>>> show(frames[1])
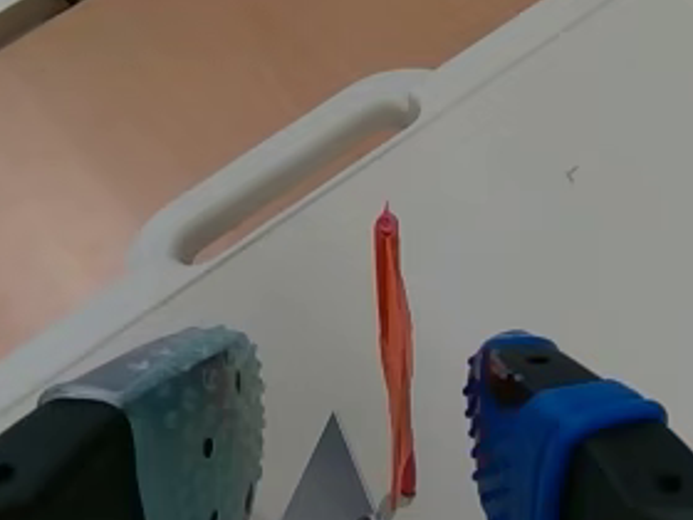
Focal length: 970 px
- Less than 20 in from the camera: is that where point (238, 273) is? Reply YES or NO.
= YES
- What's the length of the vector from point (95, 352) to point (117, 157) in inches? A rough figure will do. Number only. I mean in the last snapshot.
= 16
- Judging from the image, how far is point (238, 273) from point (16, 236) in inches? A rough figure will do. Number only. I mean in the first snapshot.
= 16
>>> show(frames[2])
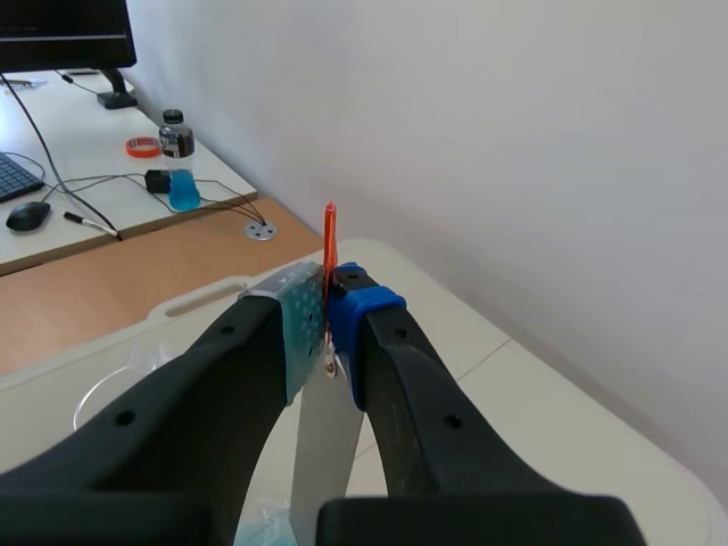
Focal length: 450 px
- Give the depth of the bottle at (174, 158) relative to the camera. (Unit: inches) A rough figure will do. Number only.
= 38
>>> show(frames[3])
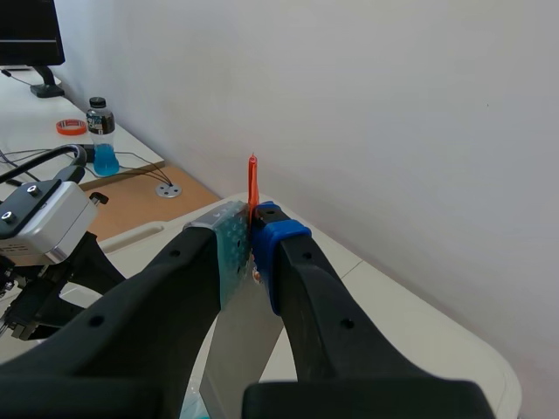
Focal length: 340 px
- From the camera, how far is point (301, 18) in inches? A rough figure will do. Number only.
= 26
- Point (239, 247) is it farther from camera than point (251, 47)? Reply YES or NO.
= NO
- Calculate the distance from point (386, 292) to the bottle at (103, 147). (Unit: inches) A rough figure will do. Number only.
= 35
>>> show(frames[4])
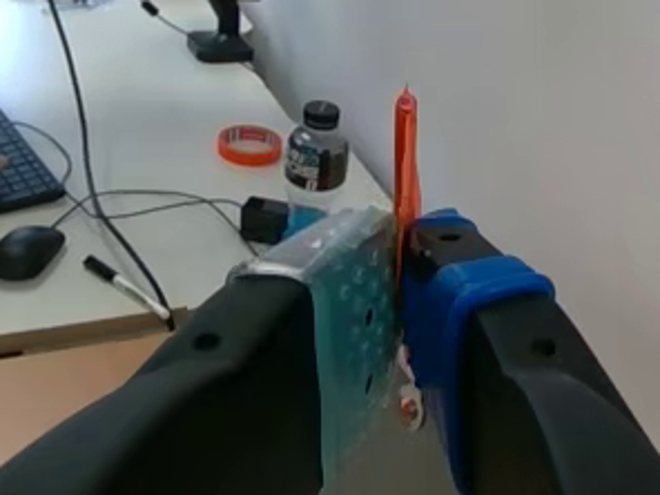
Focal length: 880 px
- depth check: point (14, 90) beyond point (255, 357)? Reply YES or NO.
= YES
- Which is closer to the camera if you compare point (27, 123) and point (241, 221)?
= point (241, 221)
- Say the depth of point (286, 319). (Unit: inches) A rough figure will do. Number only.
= 4
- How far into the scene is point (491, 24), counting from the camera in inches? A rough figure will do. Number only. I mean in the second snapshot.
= 23
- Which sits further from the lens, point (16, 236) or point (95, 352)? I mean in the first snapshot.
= point (16, 236)
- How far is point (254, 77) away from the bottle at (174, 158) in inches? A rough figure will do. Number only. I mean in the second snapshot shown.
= 10
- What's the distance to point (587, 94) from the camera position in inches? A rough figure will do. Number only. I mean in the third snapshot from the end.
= 21
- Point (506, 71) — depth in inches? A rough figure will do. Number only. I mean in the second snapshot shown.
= 23
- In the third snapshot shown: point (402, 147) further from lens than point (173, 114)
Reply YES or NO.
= NO
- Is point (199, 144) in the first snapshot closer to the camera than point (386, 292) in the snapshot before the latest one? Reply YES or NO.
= NO
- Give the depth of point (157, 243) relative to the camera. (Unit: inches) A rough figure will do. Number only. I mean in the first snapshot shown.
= 14
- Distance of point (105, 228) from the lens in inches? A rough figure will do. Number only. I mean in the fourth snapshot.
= 44
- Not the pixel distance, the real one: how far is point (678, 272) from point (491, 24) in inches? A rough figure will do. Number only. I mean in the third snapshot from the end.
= 15
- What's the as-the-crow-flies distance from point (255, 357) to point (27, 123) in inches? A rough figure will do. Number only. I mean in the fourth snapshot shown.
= 51
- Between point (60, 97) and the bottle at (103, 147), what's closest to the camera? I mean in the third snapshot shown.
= bottle at (103, 147)
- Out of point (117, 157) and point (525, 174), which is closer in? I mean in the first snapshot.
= point (525, 174)
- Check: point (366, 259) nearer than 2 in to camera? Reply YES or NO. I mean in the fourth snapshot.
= NO
